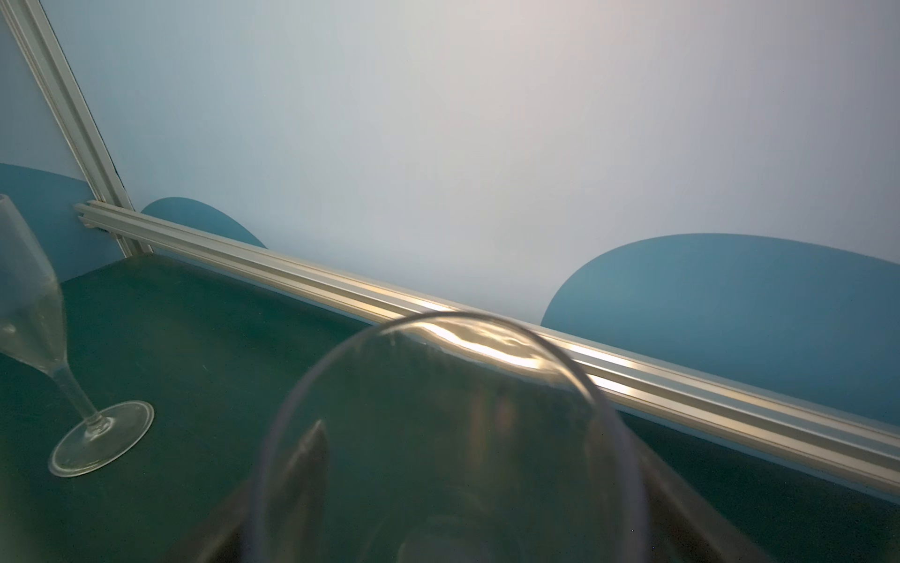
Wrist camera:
Operator: Scanning the image from left to right, is the metal rail at (663, 397) passed before the thin stem at (95, 421)? Answer in JSON.
Robot: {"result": "no"}
Operator: If the metal rail at (663, 397) is to end up where the thin stem at (95, 421) is now, must it go right or left in the camera view? Answer in JSON.
Robot: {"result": "left"}
